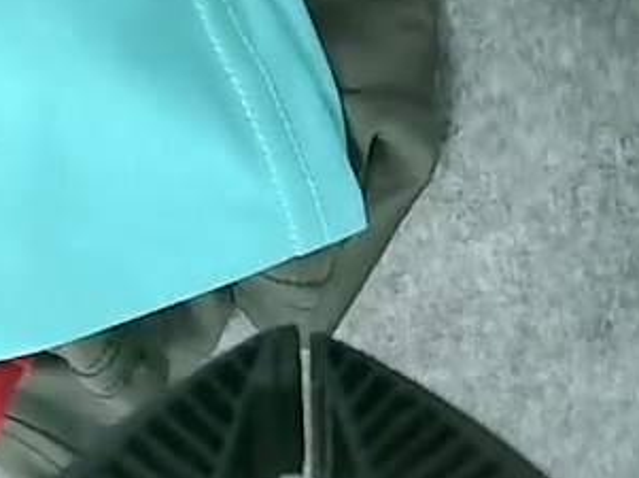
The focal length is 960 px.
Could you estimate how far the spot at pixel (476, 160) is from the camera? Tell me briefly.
9.4 inches, roughly.
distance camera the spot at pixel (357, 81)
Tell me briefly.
Roughly 8.2 inches.
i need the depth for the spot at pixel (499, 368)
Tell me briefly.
Roughly 9.8 inches.
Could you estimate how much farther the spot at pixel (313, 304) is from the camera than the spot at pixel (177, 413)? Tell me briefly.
The spot at pixel (313, 304) is farther by 4.6 inches.
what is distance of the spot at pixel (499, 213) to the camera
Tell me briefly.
Roughly 9.5 inches from the viewpoint.
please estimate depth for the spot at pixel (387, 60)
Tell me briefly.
The depth is 8.5 inches.
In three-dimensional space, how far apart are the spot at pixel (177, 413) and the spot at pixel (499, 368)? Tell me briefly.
About 6.0 inches.
